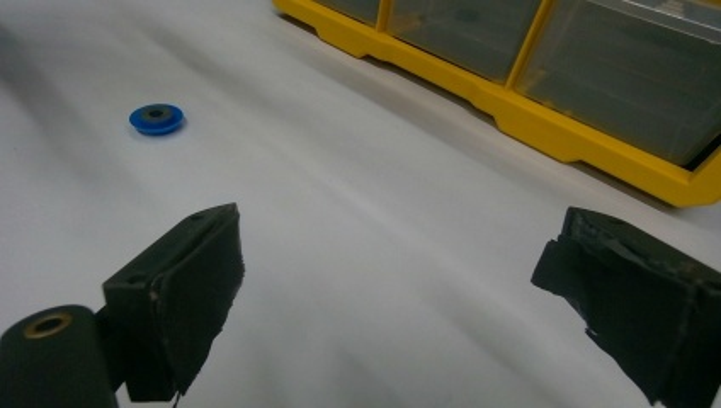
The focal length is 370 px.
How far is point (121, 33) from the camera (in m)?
0.31
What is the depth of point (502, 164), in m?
0.24
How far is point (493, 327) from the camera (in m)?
0.15
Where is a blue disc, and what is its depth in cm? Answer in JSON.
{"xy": [157, 119], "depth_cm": 21.7}
